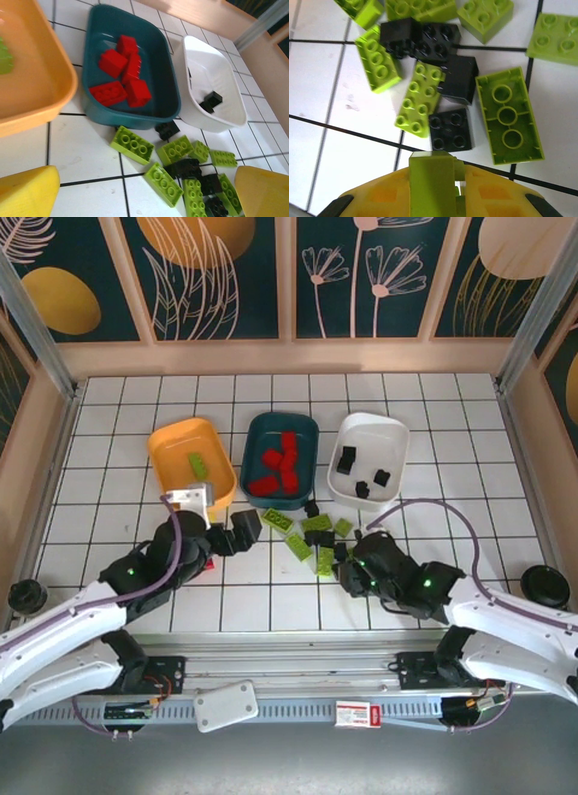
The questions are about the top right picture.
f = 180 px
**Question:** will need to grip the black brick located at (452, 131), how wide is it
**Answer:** 31 millimeters.

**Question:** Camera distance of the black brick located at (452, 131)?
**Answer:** 135 millimeters.

